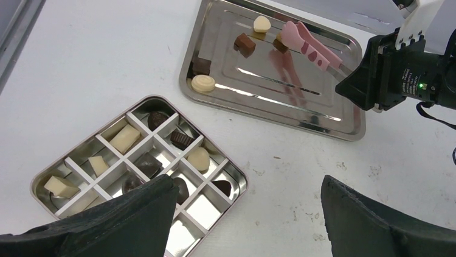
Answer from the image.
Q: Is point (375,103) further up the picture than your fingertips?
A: Yes.
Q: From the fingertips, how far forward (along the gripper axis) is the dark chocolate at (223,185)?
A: To be level with the dark chocolate at (223,185), the gripper must still advance 10.7 centimetres.
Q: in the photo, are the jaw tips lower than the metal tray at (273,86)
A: Yes.
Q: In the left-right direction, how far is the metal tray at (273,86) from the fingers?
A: Measured sideways from the fingers, the position of the metal tray at (273,86) is 3.5 centimetres right.
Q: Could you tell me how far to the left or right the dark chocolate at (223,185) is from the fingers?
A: The off-center distance of the dark chocolate at (223,185) from the gripper centerline is 3.9 centimetres left.
